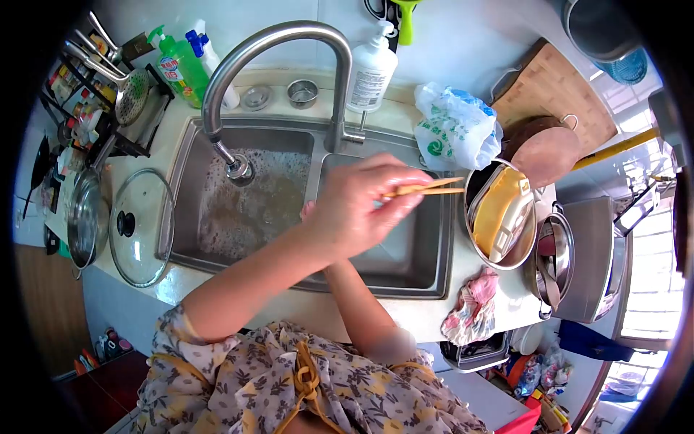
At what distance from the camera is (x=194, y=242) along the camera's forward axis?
563mm

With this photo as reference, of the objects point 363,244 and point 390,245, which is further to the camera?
point 390,245

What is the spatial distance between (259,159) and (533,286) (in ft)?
2.84

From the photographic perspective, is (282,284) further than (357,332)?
No

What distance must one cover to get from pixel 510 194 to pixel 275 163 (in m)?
0.61

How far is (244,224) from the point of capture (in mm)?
586

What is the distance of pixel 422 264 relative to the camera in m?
0.60

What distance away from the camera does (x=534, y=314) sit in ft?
1.67

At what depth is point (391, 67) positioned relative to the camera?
33.8 centimetres

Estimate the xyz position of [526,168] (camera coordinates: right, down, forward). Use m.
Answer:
(0.466, -0.147, 0.447)

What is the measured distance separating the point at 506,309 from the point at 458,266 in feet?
0.95

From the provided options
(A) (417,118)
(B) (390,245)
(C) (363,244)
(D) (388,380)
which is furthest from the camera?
(B) (390,245)

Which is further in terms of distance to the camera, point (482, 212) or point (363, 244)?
point (482, 212)

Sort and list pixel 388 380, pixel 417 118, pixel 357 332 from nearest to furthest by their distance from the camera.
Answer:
pixel 388 380 < pixel 357 332 < pixel 417 118

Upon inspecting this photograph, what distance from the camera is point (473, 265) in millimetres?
477

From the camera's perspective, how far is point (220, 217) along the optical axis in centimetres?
57.4

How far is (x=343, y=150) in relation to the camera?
51.7cm

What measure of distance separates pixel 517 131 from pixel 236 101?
696mm

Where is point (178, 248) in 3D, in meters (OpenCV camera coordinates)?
(-0.599, 0.086, 0.586)

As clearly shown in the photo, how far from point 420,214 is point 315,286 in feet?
1.23

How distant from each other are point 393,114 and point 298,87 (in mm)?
258

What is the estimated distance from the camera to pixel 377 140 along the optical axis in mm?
513

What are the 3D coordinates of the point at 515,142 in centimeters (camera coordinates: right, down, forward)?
(40.3, -20.0, 41.2)
